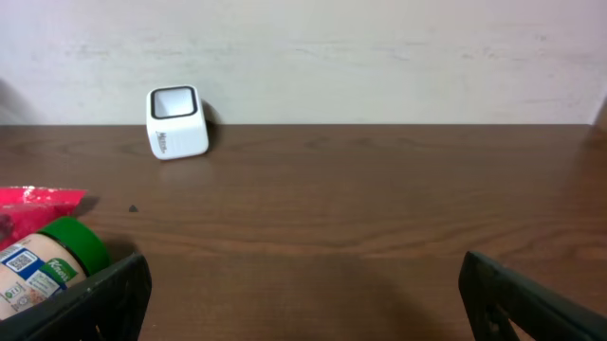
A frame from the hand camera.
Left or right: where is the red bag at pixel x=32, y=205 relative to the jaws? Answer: left
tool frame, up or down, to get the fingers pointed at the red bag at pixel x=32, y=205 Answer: down
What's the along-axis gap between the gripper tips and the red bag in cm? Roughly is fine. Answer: 22 cm
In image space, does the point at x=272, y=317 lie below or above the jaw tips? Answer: below
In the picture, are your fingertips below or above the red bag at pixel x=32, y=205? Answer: below
